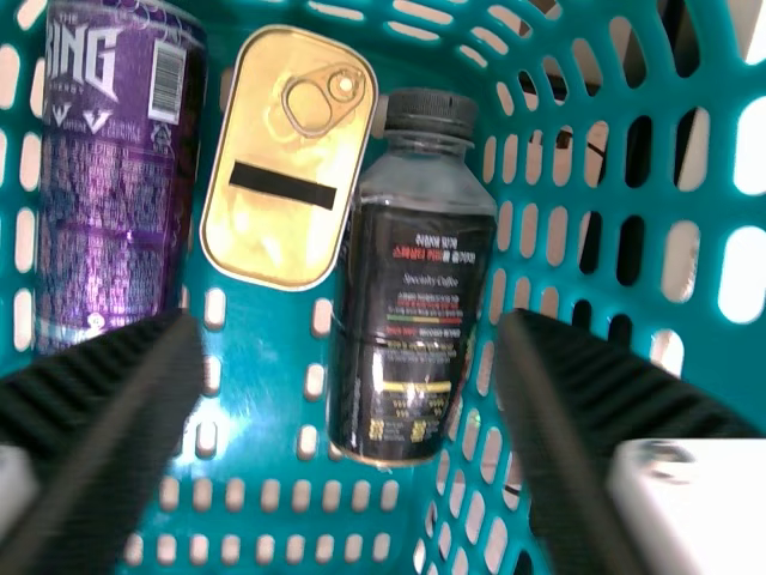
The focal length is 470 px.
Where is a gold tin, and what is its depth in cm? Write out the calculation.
Position in the image: (287, 156)
Edge pixels: (260, 282), (317, 35)
Size in the image = sqrt((317 - 260)**2 + (282 - 35)**2) = 253 px
Actual size ~ 9.6 cm
Depth = focal length * actual size / size in the image = 470 * 9.6 / 253 = 17.8 cm
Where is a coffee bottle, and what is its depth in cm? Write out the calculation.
Position in the image: (413, 294)
Edge pixels: (373, 464), (445, 91)
Size in the image = sqrt((445 - 373)**2 + (464 - 91)**2) = 380 px
Actual size ~ 15.7 cm
Depth = focal length * actual size / size in the image = 470 * 15.7 / 380 = 19.4 cm
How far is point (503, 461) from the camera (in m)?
0.19
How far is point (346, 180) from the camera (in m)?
0.19
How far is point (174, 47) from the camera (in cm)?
16.1
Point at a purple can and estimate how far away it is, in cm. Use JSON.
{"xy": [114, 180], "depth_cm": 16.3}
